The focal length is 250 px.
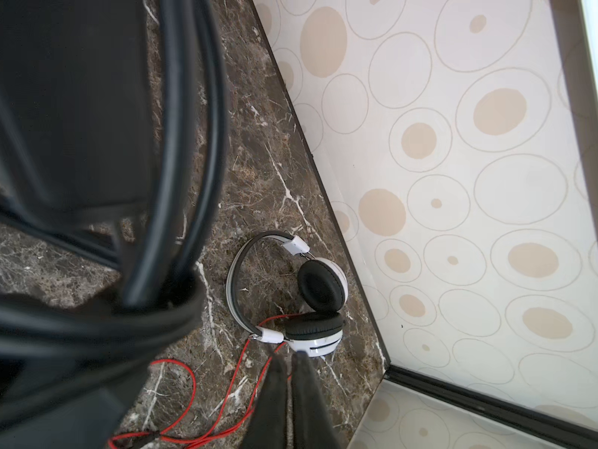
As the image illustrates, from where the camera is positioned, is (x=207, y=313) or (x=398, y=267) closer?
(x=207, y=313)

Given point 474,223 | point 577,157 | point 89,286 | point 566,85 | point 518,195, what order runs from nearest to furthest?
point 89,286
point 566,85
point 577,157
point 518,195
point 474,223

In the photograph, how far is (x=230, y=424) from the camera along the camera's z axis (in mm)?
376

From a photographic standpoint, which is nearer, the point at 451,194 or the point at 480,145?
the point at 480,145

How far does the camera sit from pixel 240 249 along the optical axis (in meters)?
0.411

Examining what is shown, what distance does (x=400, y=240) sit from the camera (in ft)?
1.802

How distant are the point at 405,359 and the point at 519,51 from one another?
0.643 m

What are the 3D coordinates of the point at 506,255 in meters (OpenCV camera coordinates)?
(0.344, 0.048, 0.432)

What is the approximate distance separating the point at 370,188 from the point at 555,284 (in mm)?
323

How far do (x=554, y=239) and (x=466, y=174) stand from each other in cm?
14.4

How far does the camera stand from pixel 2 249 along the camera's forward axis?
0.241 metres

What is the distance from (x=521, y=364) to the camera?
489mm

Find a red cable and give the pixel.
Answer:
(194, 382)

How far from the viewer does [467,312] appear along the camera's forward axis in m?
0.518

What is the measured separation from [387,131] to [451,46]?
0.143 metres

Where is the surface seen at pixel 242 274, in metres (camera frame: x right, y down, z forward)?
(-0.096, 0.078, 0.419)

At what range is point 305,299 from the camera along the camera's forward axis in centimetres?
49.0

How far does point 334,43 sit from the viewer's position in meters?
0.466
